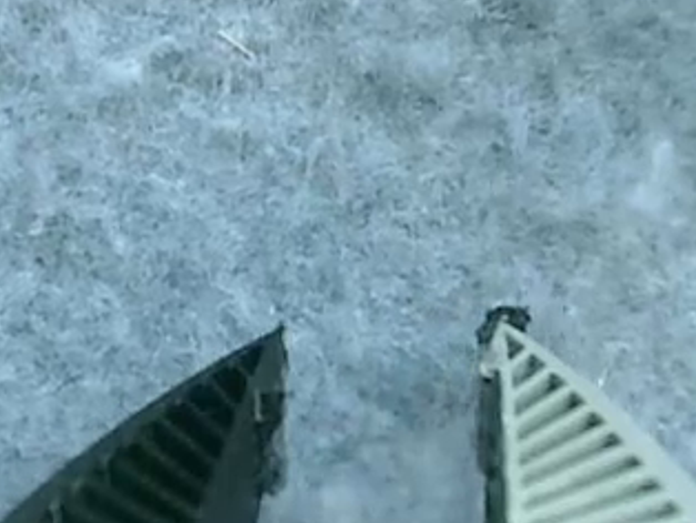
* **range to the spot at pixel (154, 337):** 0.137 m.
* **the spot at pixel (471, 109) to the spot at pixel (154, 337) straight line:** 0.053 m.
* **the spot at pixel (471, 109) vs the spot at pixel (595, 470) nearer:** The spot at pixel (595, 470).
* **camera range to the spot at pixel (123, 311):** 0.137 m.
